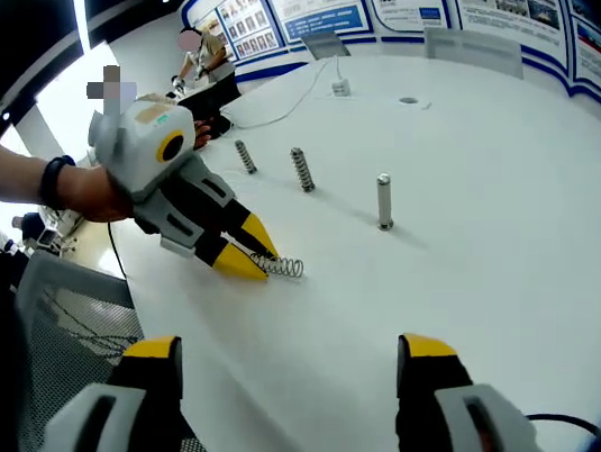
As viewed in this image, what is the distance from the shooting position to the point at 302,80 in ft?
2.44

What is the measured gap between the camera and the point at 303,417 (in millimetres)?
128

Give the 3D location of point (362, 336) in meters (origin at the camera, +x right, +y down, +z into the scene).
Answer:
(0.047, 0.083, 0.161)

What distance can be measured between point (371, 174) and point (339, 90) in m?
0.33

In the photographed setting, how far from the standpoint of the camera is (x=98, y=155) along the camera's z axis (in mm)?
119

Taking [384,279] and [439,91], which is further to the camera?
[439,91]

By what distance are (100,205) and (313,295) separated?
0.715ft

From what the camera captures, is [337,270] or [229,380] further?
[337,270]

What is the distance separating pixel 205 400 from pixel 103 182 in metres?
0.21

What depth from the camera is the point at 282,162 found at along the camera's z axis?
1.184ft

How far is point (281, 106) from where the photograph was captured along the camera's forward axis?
1.886ft

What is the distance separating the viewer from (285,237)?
252 millimetres

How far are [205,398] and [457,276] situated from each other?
0.782 ft

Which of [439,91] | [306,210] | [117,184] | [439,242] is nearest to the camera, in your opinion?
[117,184]

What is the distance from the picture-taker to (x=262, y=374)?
159 millimetres

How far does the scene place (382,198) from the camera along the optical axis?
7.67 inches

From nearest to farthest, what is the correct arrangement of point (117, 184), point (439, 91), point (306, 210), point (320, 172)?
point (117, 184) → point (306, 210) → point (320, 172) → point (439, 91)

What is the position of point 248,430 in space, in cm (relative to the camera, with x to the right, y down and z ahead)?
(-3.7, 15.4, 12.6)

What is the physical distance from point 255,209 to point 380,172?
16.6 centimetres

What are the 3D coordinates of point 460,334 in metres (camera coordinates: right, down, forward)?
(0.121, 0.081, 0.135)

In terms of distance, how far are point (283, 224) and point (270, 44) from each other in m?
3.25

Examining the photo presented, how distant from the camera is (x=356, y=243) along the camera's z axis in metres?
0.22

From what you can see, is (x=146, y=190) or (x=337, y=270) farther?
(x=337, y=270)
